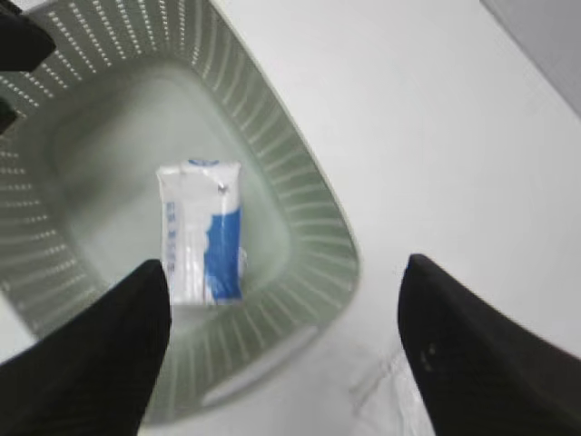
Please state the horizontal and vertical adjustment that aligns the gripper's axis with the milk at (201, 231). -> left: 4.1 cm, then down: 3.1 cm
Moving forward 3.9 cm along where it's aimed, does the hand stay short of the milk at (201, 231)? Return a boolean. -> true
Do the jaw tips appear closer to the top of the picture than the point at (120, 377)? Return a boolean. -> true
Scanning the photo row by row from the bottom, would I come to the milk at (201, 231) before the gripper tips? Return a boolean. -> false
